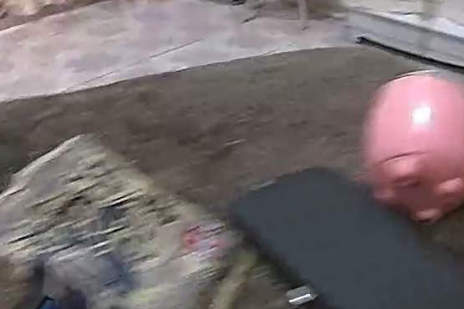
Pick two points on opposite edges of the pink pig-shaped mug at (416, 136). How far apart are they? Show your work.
Actual span ≈ 8.9 cm
Edges: (384, 84), (460, 205)
Span in pixels = sqrt((460 - 384)^2 + (205 - 84)^2) = 143 px
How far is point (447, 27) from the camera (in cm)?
192.3
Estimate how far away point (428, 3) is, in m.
1.933
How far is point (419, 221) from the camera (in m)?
0.301
